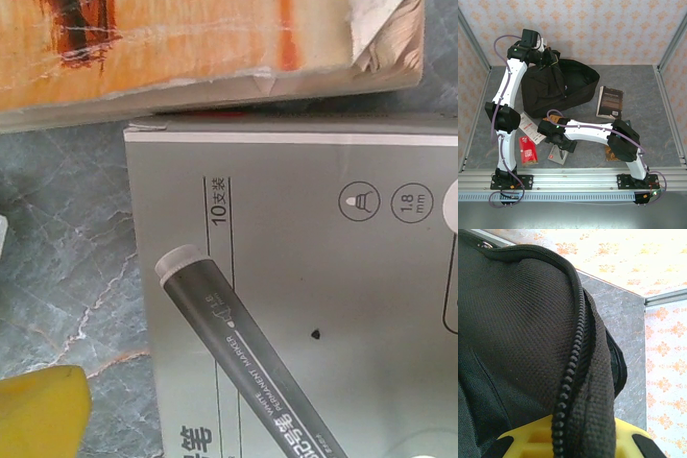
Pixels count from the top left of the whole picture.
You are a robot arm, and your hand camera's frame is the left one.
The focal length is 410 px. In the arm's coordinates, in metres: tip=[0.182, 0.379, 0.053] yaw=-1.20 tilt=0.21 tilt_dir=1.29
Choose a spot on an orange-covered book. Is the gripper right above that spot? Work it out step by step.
Orange-covered book: pixel (161, 37)
Going straight down, the gripper lands at: (291, 384)
Error right in the image ~ -0.027 m
Error up in the image ~ 0.074 m
Image right, in the arm's axes = (cos(yaw), sin(yaw)) = (cos(-1.20), sin(-1.20)) = (0.362, -0.932)
Image up, in the arm's axes = (-sin(yaw), cos(yaw)) = (0.932, 0.362)
Move = error right * image right + error up * image up = -0.027 * (0.362, -0.932) + 0.074 * (0.932, 0.362) = (0.059, 0.052) m
New position = tip + move = (0.182, 0.379) + (0.059, 0.052) = (0.241, 0.431) m
Length of the move = sqrt(0.059**2 + 0.052**2) = 0.079 m
Lined up (within 0.02 m)? 0.079 >= 0.02, so no
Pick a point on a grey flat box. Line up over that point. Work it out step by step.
Grey flat box: pixel (338, 296)
Going straight down, the gripper lands at: (291, 384)
Error right in the image ~ 0.010 m
Error up in the image ~ 0.022 m
Image right, in the arm's axes = (cos(yaw), sin(yaw)) = (cos(-1.20), sin(-1.20)) = (0.362, -0.932)
Image up, in the arm's axes = (-sin(yaw), cos(yaw)) = (0.932, 0.362)
Move = error right * image right + error up * image up = 0.010 * (0.362, -0.932) + 0.022 * (0.932, 0.362) = (0.024, -0.001) m
New position = tip + move = (0.182, 0.379) + (0.024, -0.001) = (0.206, 0.378) m
Length of the move = sqrt(0.024**2 + (-0.001)**2) = 0.024 m
Lined up before the move (within 0.02 m)? 0.024 >= 0.02, so no
